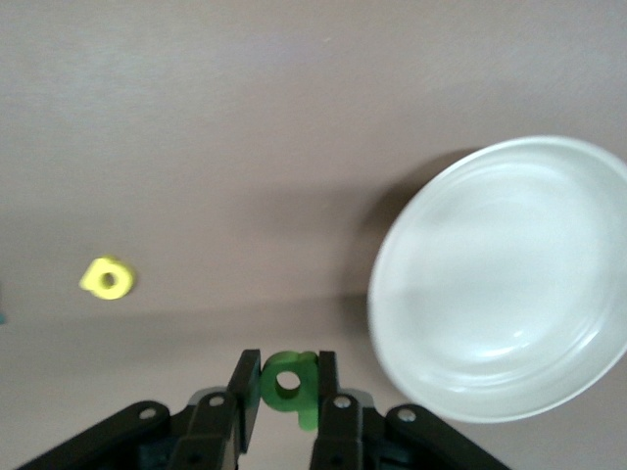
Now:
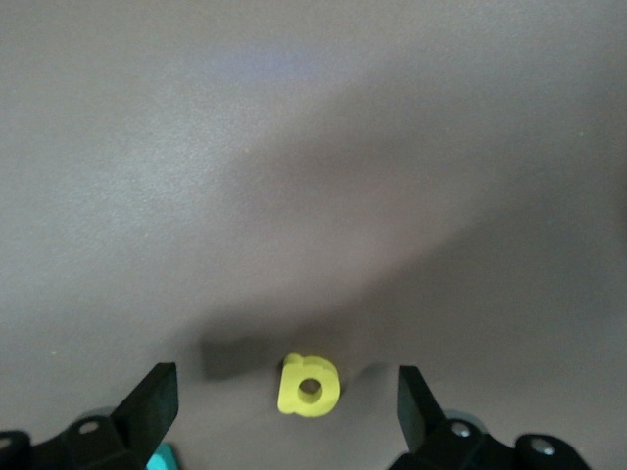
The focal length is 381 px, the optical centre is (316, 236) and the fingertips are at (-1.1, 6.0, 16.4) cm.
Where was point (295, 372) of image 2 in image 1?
[102, 266]
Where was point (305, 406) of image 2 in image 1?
[99, 289]
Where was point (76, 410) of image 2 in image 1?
out of view
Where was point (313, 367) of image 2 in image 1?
[115, 267]
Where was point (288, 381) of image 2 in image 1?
[94, 270]
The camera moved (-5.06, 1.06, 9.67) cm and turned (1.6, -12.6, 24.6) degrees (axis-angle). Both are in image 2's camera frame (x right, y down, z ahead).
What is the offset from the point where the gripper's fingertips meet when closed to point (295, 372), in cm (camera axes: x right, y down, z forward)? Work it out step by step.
Match in image 1: (102, 266)
Lens distortion: small
Without the rotation = (102, 266) rotated by (-1.6, 12.6, -24.6) degrees = (229, 336)
Parallax in x = 229 − 295 = -66 px
Pixels from centre = 229 − 316 = -87 px
Depth = (focal length × move right − pixels from centre × move ahead) / parallax = (381 × (-5.06) − (-87) × 9.67) / (-66) = (-1927.86 − (-841.29)) / (-66) = -1086.57 / (-66) = 16.5 cm
Right of the camera = (x − centre x) × depth / focal length = (295 − 316) × 16.5 / 381 = -0.9 cm
Down from the camera = (y − centre y) × depth / focal length = (372 − 236) × 16.5 / 381 = 5.9 cm
From the fingertips = (right, down, depth) − fingertips = (-0.9, 5.9, 16.5) − (-1.1, 6.0, 16.4) = (0.2, -0.1, 0.1) cm
Is that point where the fingertips would close? yes
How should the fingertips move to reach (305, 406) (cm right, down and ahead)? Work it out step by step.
Match in image 1: (99, 289)
Lens distortion: small
Without the rotation = (99, 289) rotated by (-1.6, 12.6, -24.6) degrees = (235, 357)
Parallax in x = 235 − 305 = -70 px
Pixels from centre = 235 − 316 = -81 px
Depth = (focal length × move right − pixels from centre × move ahead) / parallax = (381 × (-5.06) − (-81) × 9.67) / (-70) = (-1927.86 − (-783.27)) / (-70) = -1144.59 / (-70) = 16.4 cm
Right of the camera = (x − centre x) × depth / focal length = (305 − 316) × 16.4 / 381 = -0.5 cm
Down from the camera = (y − centre y) × depth / focal length = (406 − 236) × 16.4 / 381 = 7.3 cm
From the fingertips = (right, down, depth) − fingertips = (-0.5, 7.3, 16.4) − (-1.1, 6.0, 16.4) = (0.6, 1.3, 0.0) cm
Is that point where the fingertips would close? maybe
